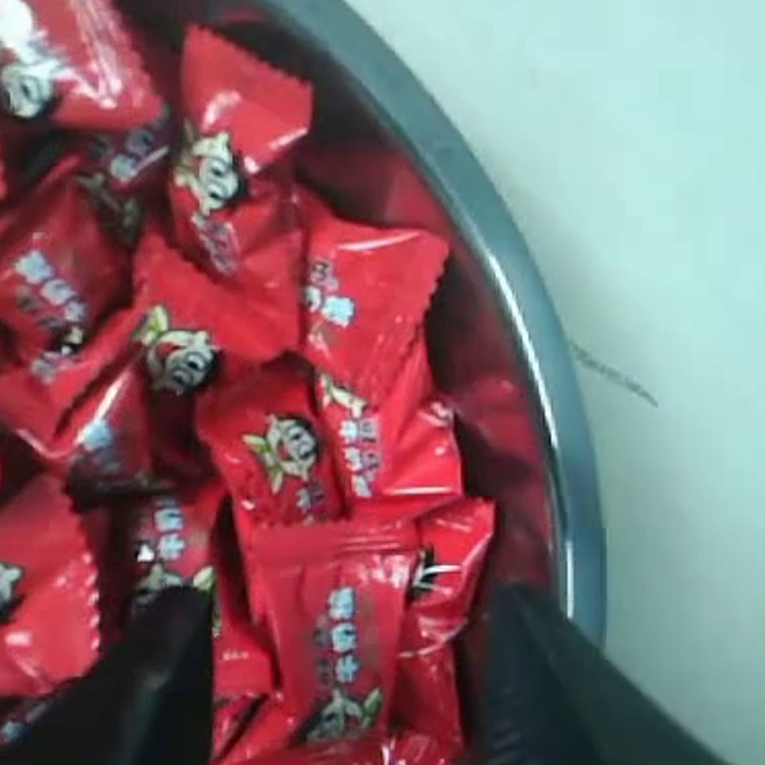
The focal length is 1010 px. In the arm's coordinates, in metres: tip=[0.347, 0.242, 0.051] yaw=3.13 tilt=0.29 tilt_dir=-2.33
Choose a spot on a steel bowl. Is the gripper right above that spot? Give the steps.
Steel bowl: pixel (391, 161)
Going straight down, the gripper lands at: (300, 551)
Gap right in the image ≈ 0.012 m
Gap up in the image ≈ 0.061 m
Image right, in the arm's axes = (cos(yaw), sin(yaw)) = (cos(3.13), sin(3.13)) = (-1.000, 0.012)
Image up, in the arm's axes = (-sin(yaw), cos(yaw)) = (-0.012, -1.000)
Move = gap right × image right + gap up × image up = 0.012 × (-1.000, 0.012) + 0.061 × (-0.012, -1.000) = (-0.013, -0.061) m
New position = tip + move = (0.347, 0.242) + (-0.013, -0.061) = (0.334, 0.181) m
Length of the move = √((-0.013)² + (-0.061)²) = 0.062 m
Lined up (within 0.02 m)? 0.062 ≥ 0.02, so no
